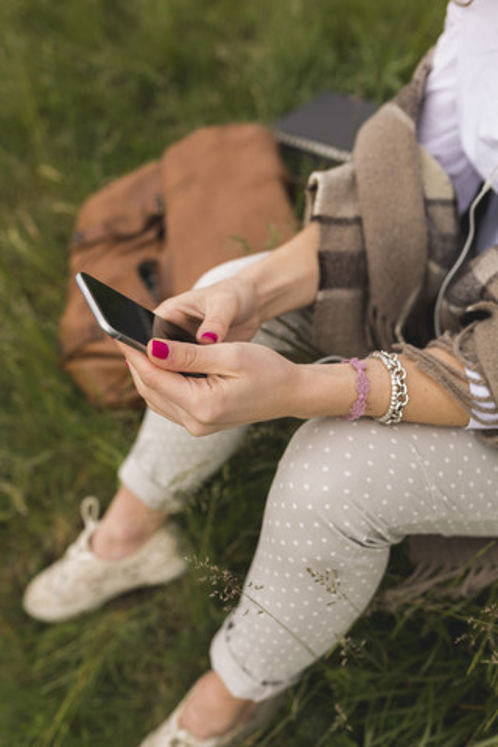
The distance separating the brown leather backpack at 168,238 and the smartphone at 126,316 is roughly 19.9 in.
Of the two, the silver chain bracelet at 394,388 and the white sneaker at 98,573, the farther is the white sneaker.
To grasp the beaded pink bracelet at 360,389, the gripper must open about 0.5 in.
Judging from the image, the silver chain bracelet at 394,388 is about 2.6 in long.
